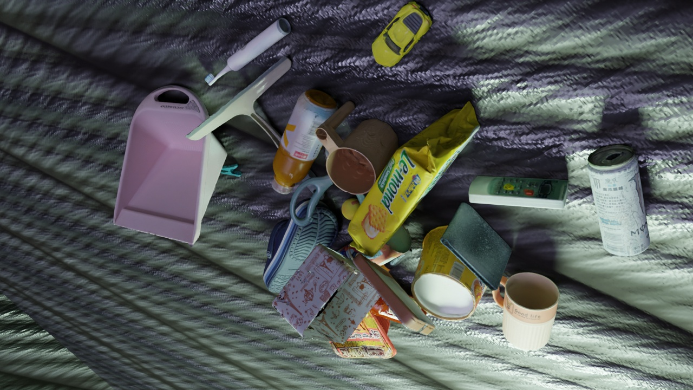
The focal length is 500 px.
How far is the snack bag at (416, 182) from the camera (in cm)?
74.1
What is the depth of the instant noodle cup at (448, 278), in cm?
84.4
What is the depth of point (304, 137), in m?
0.802
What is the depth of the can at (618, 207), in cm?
66.4
